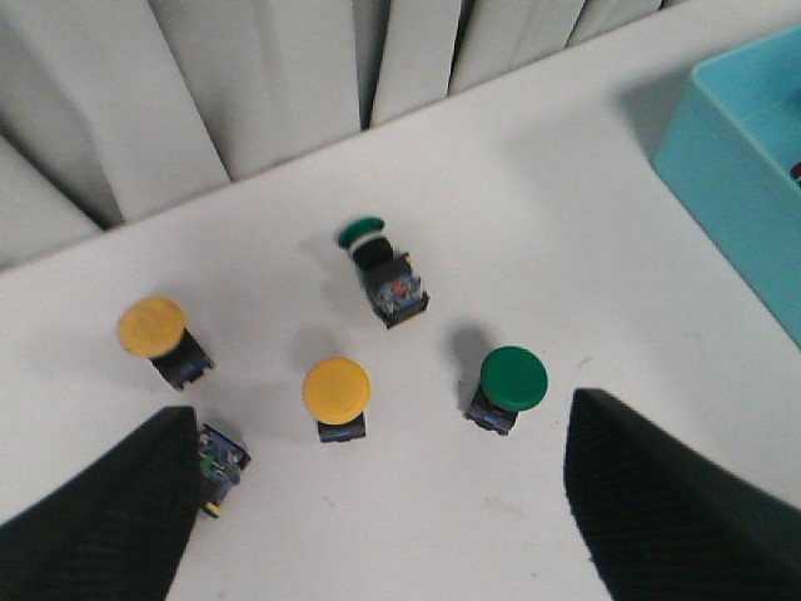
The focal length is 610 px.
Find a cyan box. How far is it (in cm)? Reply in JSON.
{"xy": [727, 155], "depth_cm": 41.8}
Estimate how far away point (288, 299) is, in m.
0.456
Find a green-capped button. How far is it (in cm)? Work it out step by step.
Pixel: (513, 372)
Edges: (481, 379), (547, 379)
Span in the image = 547 − 481 = 66 px
True span ≈ 3.8 cm
Distance = focal length × true span / span in the image = 610 × 3.8 / 66 = 35.1 cm
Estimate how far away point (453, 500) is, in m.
0.398
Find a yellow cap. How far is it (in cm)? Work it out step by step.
Pixel: (338, 382)
Edges: (313, 367), (360, 414)
Span in the image = √((360 − 313)² + (414 − 367)²) = 66 px
True span ≈ 3.8 cm
Distance = focal length × true span / span in the image = 610 × 3.8 / 66 = 35.1 cm
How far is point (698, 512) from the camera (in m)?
0.073
